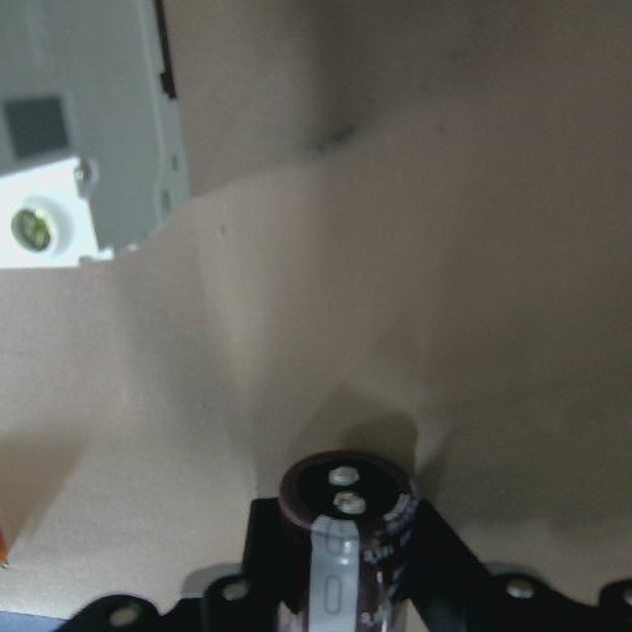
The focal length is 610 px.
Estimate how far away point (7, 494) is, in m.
0.175
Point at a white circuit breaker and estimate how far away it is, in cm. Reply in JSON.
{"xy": [26, 145], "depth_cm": 7.6}
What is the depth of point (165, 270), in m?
0.139
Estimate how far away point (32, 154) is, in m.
0.078
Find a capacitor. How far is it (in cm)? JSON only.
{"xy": [349, 503], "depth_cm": 12.8}
